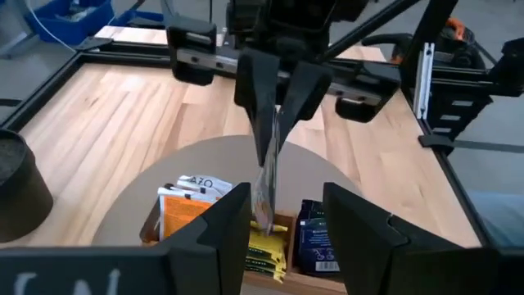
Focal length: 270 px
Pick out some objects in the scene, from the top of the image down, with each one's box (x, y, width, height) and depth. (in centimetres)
blue plastic bin: [25, 0, 89, 45]; 211.9 cm
blue plastic bin: [111, 10, 53, 17]; 224.4 cm
dark plant pot: [0, 129, 53, 114]; 30.5 cm
round gray mat: [93, 135, 268, 111]; 42.0 cm
orange and white packet: [158, 188, 62, 53]; 28.5 cm
dark blue tea packet: [295, 200, 45, 76]; 29.1 cm
yellow tea packet: [249, 229, 36, 32]; 27.9 cm
yellow tea packet: [245, 266, 40, 18]; 25.4 cm

